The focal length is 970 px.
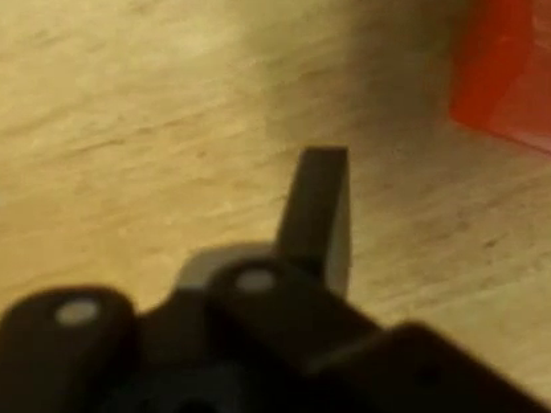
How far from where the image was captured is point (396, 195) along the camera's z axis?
0.238 m

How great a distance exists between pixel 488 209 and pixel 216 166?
6.7 centimetres

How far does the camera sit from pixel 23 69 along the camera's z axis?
236 mm

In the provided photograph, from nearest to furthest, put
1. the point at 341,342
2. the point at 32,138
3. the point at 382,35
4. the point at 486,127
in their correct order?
1. the point at 341,342
2. the point at 486,127
3. the point at 382,35
4. the point at 32,138

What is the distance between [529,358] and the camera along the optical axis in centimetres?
25.3

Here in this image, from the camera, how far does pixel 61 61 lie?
23.4 cm

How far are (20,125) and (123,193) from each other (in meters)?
0.029

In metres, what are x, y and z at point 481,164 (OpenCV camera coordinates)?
(0.050, -0.010, 0.231)

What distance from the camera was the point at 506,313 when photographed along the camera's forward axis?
0.248 metres

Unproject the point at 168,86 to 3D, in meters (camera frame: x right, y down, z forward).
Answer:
(-0.024, -0.028, 0.233)

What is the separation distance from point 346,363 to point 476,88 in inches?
4.20

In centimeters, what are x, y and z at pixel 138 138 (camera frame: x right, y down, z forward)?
(-3.2, -1.7, 24.0)

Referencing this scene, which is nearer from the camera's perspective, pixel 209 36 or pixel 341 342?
pixel 341 342

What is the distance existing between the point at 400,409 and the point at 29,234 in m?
0.183

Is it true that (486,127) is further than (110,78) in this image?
No

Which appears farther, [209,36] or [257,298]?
[209,36]

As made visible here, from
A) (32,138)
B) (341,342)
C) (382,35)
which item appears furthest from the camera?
(32,138)

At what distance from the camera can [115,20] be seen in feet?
0.747

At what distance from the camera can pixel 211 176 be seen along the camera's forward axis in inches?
9.52

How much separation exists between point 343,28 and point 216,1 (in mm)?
29

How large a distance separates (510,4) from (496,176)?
0.057 m

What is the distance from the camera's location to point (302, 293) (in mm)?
114

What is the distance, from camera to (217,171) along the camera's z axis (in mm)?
241
